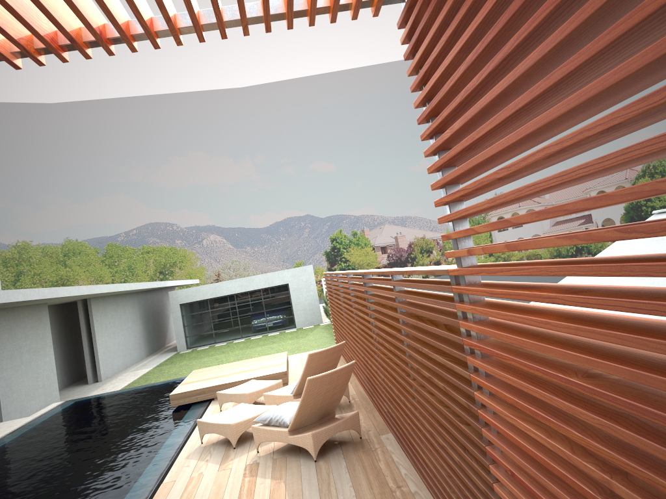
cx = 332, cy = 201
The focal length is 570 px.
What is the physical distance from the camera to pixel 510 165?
6.16 ft

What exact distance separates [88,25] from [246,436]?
5.88 m

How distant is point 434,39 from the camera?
8.17 ft

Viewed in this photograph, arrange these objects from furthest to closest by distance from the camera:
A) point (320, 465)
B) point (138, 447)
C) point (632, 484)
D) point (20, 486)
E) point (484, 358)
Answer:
point (138, 447) > point (20, 486) > point (320, 465) > point (484, 358) > point (632, 484)

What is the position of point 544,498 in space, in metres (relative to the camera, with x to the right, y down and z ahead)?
(0.78, 1.09, 2.11)

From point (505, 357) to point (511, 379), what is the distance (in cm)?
8

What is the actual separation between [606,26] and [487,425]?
204 cm

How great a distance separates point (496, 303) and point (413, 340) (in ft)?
5.71

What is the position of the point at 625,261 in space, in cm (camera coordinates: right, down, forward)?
(71, 15, 140)

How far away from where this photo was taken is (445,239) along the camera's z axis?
2781 millimetres

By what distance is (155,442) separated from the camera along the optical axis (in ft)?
25.2

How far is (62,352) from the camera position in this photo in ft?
68.8

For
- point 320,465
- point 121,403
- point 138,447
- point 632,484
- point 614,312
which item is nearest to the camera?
point 632,484

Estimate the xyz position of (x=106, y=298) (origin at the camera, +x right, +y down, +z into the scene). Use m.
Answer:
(-8.83, 3.79, 22.40)

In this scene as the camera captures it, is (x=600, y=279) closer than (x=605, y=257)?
No

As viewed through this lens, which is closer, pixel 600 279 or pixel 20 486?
pixel 20 486

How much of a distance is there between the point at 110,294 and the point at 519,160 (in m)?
21.2

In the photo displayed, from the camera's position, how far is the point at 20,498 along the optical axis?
249 inches

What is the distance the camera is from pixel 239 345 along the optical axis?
79.2ft

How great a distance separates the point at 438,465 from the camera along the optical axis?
3994 millimetres

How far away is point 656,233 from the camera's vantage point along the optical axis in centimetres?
121

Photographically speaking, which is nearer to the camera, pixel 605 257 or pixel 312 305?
pixel 605 257

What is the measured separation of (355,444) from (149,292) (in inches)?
1001
